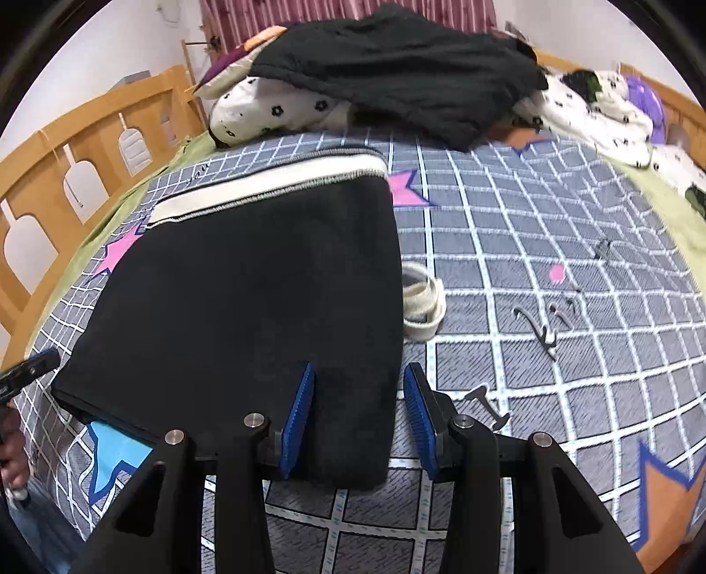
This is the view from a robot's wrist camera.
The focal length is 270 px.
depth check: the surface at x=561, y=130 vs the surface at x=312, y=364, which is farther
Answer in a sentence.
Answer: Of the surface at x=561, y=130 and the surface at x=312, y=364, the camera is farther from the surface at x=561, y=130.
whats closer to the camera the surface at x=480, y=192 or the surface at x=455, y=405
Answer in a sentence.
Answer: The nearer to the camera, of the surface at x=480, y=192 and the surface at x=455, y=405, is the surface at x=455, y=405.
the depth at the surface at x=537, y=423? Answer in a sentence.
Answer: Looking through the camera, the surface at x=537, y=423 is about 4.6 inches away.
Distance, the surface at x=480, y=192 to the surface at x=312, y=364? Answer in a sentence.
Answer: A straight line from the surface at x=480, y=192 to the surface at x=312, y=364 would be 10.4 inches long.
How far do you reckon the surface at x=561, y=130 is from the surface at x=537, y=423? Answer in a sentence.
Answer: The estimated distance from the surface at x=537, y=423 to the surface at x=561, y=130 is 25.3 inches.
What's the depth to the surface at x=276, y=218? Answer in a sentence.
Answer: The camera's distance to the surface at x=276, y=218 comes out to 7.4 inches.
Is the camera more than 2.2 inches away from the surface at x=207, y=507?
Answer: yes
